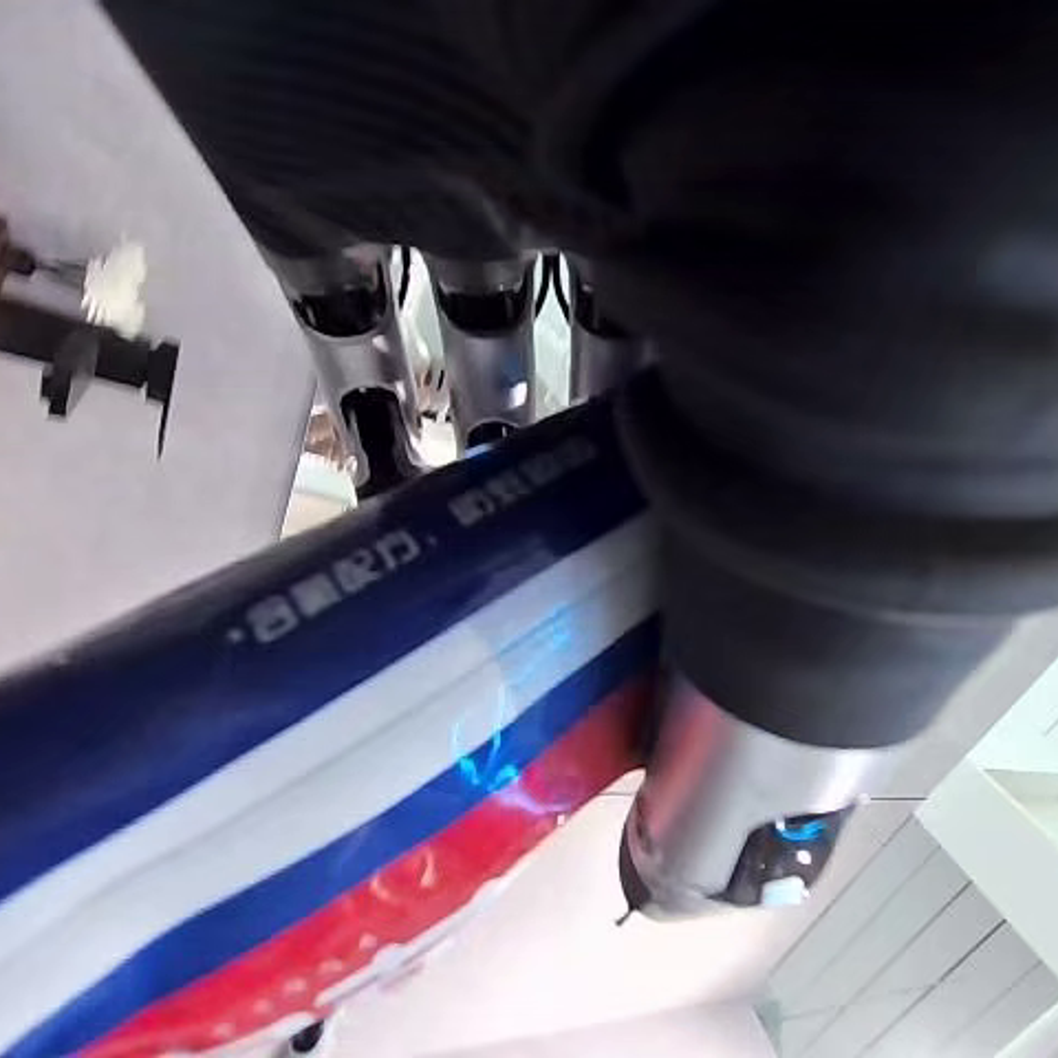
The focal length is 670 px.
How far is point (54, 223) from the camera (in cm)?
50.5
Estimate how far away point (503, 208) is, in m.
0.069
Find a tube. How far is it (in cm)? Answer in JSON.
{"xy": [287, 774], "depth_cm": 7.5}
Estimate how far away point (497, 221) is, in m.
0.072
